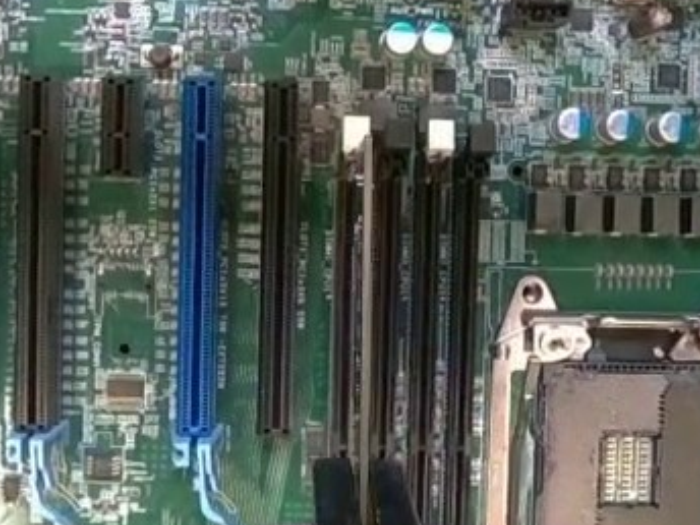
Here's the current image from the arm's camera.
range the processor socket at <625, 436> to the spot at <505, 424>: 3.3 centimeters
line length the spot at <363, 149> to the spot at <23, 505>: 12.9 centimeters
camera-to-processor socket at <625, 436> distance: 22.2 centimeters
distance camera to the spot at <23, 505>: 20.8 centimeters
